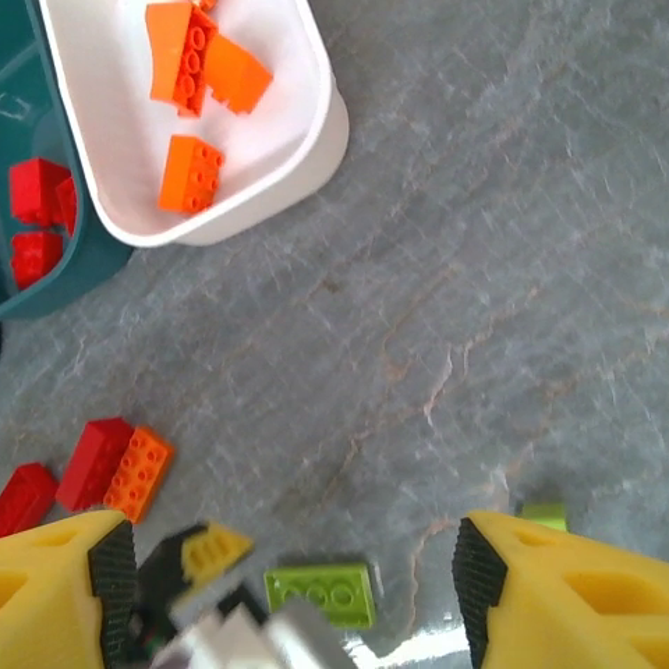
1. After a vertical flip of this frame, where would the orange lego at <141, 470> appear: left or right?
Left
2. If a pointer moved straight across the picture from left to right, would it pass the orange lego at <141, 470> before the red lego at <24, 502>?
No
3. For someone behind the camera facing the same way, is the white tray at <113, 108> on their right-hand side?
No
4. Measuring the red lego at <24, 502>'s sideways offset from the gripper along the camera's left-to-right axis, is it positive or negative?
Negative
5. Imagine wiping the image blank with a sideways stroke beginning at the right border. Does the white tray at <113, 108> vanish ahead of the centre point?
No
